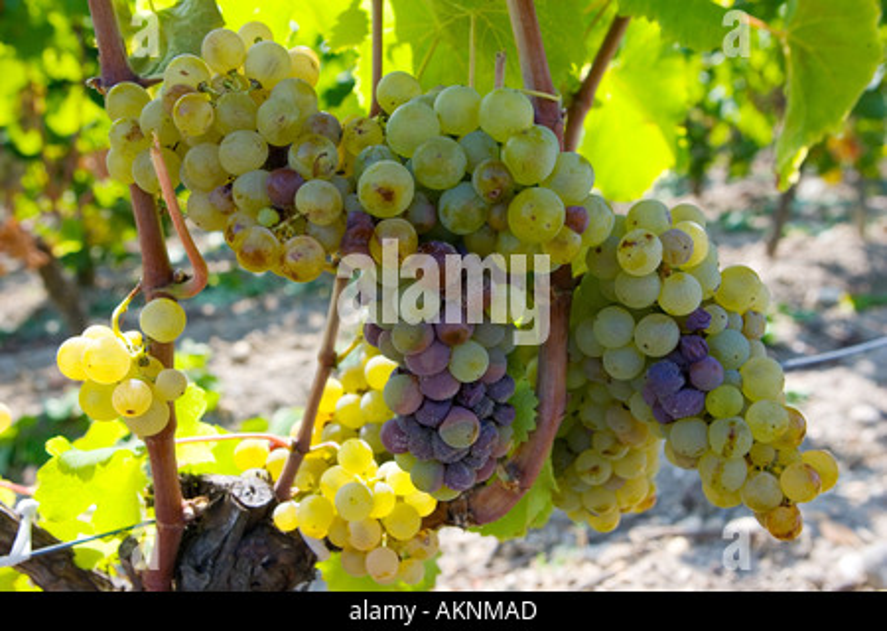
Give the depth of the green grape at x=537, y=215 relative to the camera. Relative to the camera, the green grape at x=537, y=215 sits at a depth of 30.0 centimetres.
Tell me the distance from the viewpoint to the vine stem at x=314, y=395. The vine stem at x=314, y=395 lies at roughly 39.6 centimetres from the camera.
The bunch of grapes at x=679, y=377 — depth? The estimated depth of the bunch of grapes at x=679, y=377 from the camera is 33.1 centimetres.
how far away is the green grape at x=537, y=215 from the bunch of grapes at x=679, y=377 Straight-line distance, the bunch of grapes at x=679, y=377 to the green grape at x=537, y=215: 6.6 centimetres.
